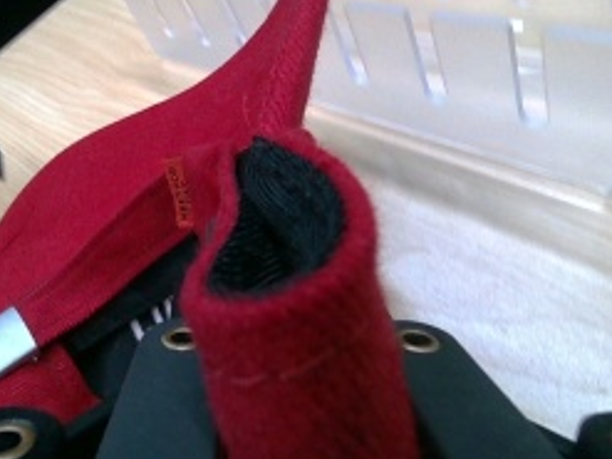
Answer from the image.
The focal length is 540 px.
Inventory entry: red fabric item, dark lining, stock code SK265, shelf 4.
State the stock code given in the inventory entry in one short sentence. The stock code is SK265.
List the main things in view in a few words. Red fabric items, black gripper parts, translucent plastic panel, pale wooden surface
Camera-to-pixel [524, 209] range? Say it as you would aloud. Twenty-two centimetres
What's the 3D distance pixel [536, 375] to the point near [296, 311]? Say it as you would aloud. Sixteen centimetres
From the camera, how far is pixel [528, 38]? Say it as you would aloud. Nineteen centimetres
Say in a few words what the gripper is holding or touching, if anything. Red fabric with a dark lining
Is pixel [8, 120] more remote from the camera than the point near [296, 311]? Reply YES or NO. YES
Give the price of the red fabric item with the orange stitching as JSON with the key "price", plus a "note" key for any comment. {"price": null, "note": "The price can't be told from the photo."}
